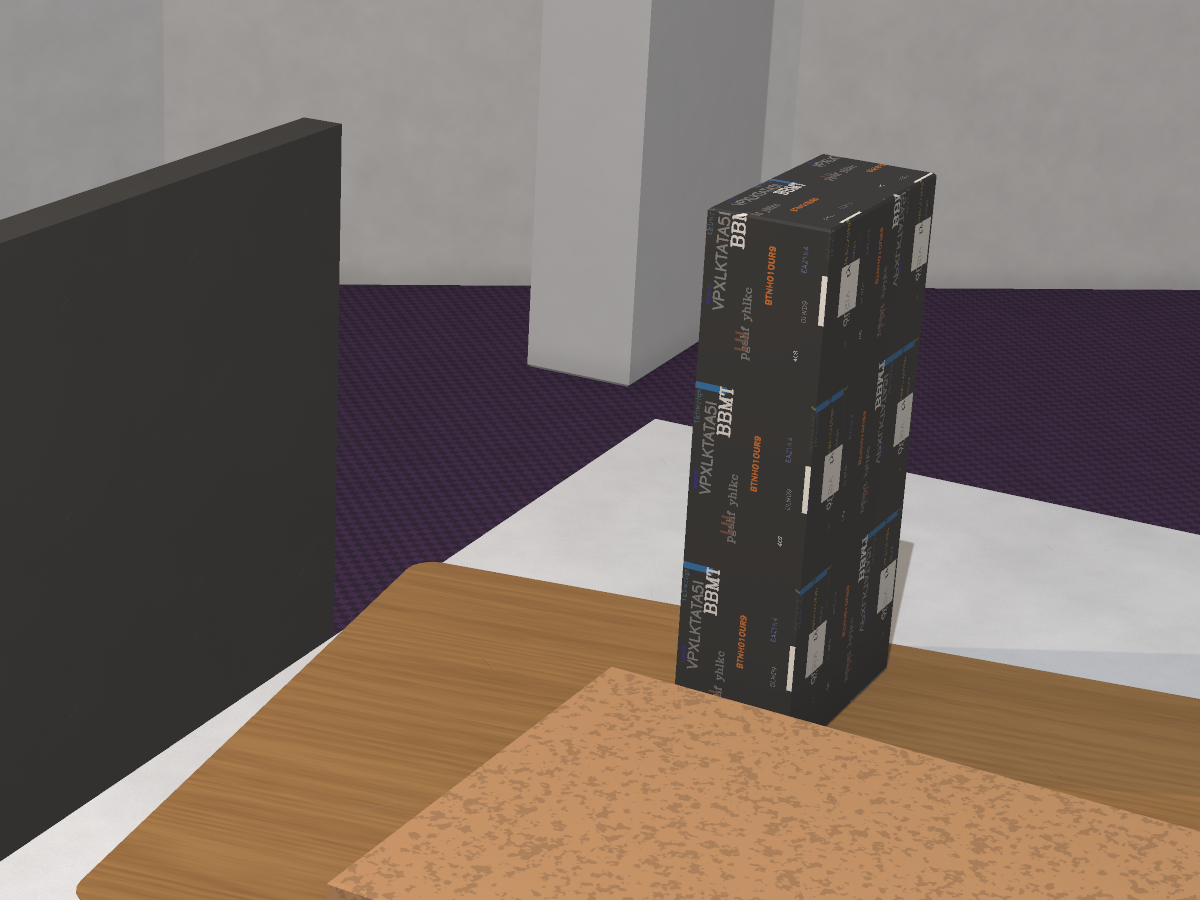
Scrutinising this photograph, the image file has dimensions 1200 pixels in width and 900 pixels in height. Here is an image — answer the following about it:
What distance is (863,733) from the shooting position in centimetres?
81.3

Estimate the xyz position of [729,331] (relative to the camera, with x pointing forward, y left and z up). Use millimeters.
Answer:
(752, -39, 36)

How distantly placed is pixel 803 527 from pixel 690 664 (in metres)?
0.065

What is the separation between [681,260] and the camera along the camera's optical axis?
3.414 metres

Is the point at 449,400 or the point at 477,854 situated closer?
the point at 477,854

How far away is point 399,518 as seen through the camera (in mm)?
2870

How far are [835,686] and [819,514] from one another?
0.075 m

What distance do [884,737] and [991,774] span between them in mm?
132

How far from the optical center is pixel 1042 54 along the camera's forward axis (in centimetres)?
374.1

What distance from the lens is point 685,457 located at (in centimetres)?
104.3

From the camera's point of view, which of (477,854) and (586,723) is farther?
(586,723)

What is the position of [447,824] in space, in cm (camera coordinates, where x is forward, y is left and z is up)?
(63.9, 3.9, -9.6)

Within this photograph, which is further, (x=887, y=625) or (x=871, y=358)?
(x=887, y=625)

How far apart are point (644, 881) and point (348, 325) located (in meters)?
2.945

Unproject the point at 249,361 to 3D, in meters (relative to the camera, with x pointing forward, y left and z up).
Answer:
(1.095, 0.153, 0.039)

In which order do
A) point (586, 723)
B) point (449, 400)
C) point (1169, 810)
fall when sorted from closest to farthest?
point (586, 723) → point (1169, 810) → point (449, 400)

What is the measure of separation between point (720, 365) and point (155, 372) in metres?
0.351

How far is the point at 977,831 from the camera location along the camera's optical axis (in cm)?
65.0

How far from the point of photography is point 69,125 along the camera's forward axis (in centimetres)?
356.5

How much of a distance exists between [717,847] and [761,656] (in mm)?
151

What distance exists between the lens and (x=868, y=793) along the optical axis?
2.187 feet

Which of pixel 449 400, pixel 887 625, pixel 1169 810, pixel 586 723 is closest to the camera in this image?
pixel 586 723

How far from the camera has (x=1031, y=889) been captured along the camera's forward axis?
2.047 ft
